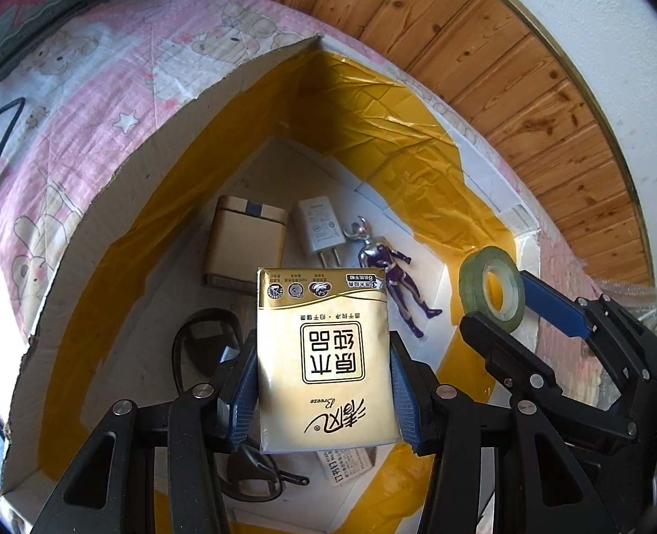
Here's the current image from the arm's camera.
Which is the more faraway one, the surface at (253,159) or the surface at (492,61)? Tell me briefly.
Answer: The surface at (492,61) is the more distant one.
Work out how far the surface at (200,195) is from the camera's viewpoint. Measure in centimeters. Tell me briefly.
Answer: 16.5 cm.
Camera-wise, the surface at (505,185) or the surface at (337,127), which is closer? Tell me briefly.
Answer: The nearer one is the surface at (505,185).
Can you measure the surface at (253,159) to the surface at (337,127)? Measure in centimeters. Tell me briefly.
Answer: ~7.6 cm
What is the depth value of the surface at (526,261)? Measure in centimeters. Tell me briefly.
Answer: It's about 18.3 cm away.
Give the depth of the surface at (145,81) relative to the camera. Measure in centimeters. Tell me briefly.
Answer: It's about 19.9 cm away.
